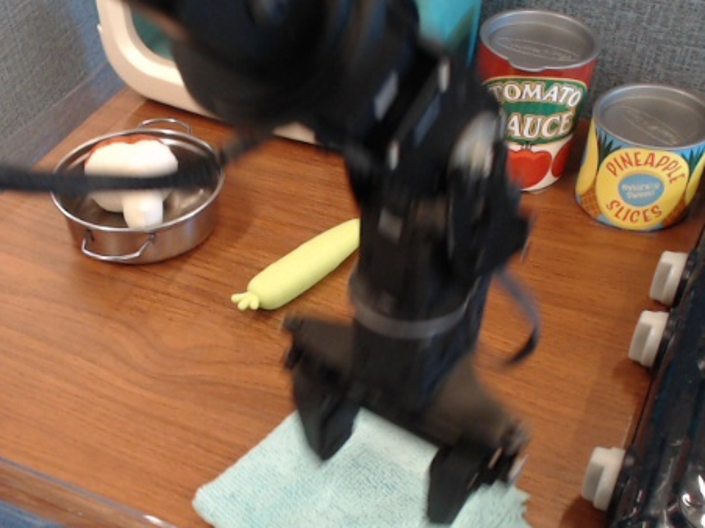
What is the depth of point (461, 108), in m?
0.24
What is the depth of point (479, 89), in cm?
24.5
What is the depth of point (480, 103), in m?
0.25
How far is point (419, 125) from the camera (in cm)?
23.3
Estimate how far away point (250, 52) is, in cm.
18.1
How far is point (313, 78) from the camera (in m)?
0.19
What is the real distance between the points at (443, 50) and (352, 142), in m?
0.03
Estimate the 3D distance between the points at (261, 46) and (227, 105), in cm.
2.8
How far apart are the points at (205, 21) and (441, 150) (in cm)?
9.3
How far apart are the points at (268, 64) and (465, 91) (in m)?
0.07
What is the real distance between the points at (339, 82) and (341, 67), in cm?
0.3
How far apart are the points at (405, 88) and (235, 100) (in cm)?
5.5
